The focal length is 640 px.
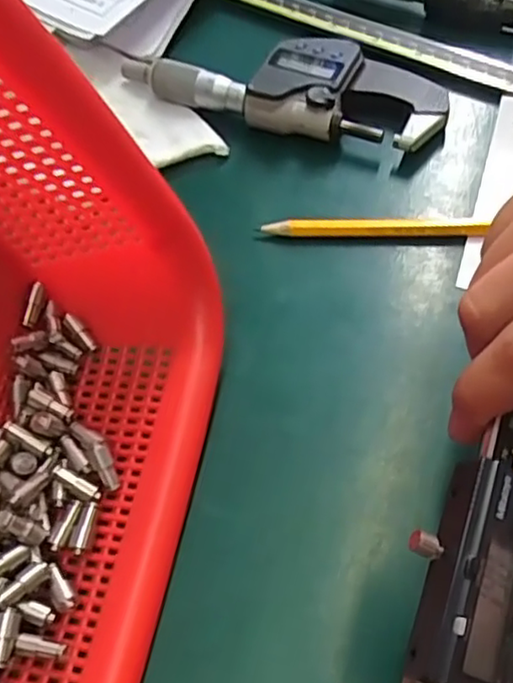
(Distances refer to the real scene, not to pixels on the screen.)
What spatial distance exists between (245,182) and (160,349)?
0.108 m

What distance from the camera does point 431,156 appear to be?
320mm

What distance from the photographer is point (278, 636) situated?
0.719 feet

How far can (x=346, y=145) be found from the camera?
328 millimetres

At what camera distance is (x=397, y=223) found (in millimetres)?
290

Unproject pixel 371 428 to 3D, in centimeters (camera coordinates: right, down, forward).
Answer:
(4.8, 3.6, 25.2)

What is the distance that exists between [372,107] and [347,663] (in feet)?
0.851

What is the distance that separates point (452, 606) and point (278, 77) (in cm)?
26.0

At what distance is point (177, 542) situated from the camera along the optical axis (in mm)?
234

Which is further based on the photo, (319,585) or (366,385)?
(366,385)

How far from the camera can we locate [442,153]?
1.039 ft

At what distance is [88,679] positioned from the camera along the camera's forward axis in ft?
0.711

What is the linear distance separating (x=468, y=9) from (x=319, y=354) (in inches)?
8.43

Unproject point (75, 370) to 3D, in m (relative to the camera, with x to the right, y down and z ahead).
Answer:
(-0.069, 0.014, 0.275)

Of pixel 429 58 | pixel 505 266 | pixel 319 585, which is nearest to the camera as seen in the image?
pixel 505 266

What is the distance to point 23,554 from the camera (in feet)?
0.763

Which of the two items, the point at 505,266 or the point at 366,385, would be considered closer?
the point at 505,266

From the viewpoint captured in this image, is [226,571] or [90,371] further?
[90,371]

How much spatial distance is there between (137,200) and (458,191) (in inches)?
6.04

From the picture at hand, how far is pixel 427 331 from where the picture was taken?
0.269 metres

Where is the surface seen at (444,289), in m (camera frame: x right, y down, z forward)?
(0.085, -0.022, 0.278)

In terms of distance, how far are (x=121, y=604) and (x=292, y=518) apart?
0.215 ft

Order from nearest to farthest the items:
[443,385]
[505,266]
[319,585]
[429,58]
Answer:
[505,266], [319,585], [443,385], [429,58]
